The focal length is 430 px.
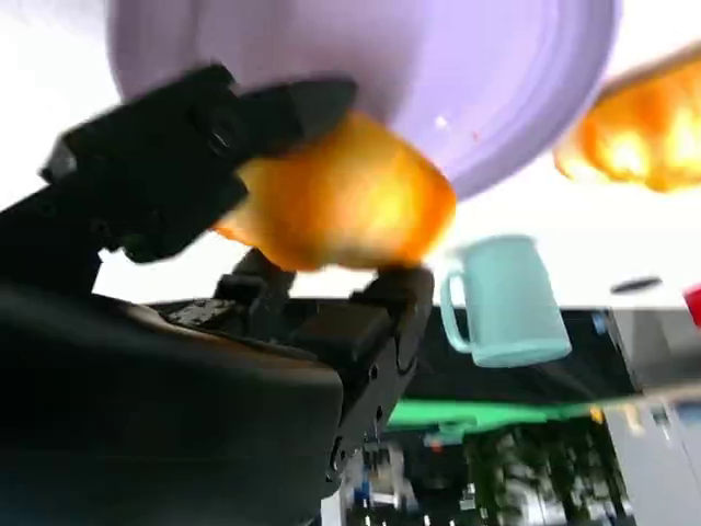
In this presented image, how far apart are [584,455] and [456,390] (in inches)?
124.96

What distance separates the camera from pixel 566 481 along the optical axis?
326.2 cm

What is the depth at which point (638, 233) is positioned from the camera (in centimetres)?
37.6

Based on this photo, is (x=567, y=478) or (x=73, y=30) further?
(x=567, y=478)

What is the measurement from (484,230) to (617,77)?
0.515 feet

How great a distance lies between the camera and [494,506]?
10.816ft

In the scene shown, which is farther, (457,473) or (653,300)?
(457,473)

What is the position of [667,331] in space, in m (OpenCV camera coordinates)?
(1.469, 0.298, 1.969)

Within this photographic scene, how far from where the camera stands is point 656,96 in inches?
7.78

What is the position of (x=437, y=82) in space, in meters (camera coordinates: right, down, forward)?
(0.041, -0.087, 0.201)

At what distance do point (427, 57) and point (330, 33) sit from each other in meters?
0.044

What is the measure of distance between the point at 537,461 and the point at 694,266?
11.397 feet

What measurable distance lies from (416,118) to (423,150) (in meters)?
0.024

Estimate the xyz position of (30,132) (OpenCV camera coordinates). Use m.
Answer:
(-0.159, -0.068, 0.211)

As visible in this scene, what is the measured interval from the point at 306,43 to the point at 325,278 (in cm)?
26.4

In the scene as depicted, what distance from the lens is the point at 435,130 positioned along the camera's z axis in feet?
0.752

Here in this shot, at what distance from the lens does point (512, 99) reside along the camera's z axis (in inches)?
8.18

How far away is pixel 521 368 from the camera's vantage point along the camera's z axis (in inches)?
34.36

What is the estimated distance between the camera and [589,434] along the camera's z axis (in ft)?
10.755

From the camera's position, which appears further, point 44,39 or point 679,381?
point 679,381

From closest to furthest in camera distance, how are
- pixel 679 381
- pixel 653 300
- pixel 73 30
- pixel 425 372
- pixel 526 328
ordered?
1. pixel 73 30
2. pixel 526 328
3. pixel 653 300
4. pixel 425 372
5. pixel 679 381

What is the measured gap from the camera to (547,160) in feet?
0.873

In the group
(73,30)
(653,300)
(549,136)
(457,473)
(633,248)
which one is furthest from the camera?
(457,473)
